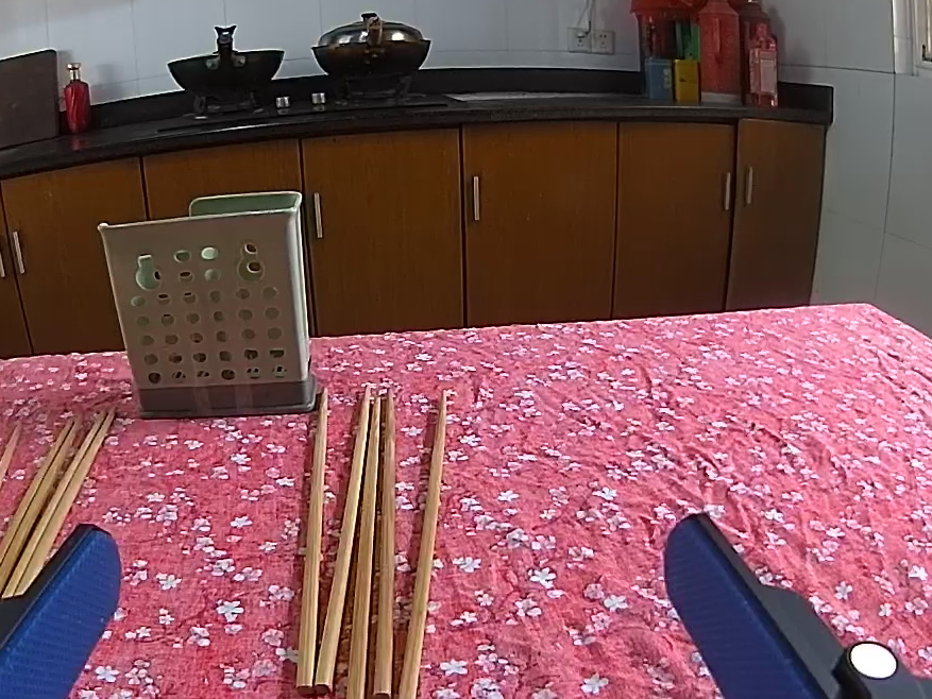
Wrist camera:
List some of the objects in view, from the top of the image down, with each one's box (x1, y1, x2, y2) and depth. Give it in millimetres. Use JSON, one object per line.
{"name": "black wok", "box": [314, 13, 430, 81], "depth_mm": 1553}
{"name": "black wok", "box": [168, 27, 284, 97], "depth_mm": 1505}
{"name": "red bottle", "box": [62, 64, 90, 134], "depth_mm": 1743}
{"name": "black gas stove", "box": [160, 75, 456, 132], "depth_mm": 1643}
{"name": "wooden chopstick", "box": [5, 410, 115, 596], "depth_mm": 298}

